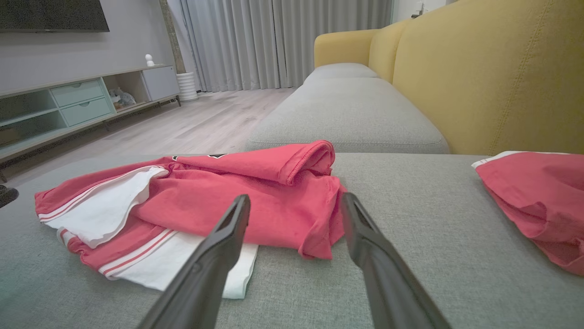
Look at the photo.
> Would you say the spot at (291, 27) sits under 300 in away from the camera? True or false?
True.
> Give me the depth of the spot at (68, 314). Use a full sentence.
The spot at (68, 314) lies at roughly 176 mm from the camera.
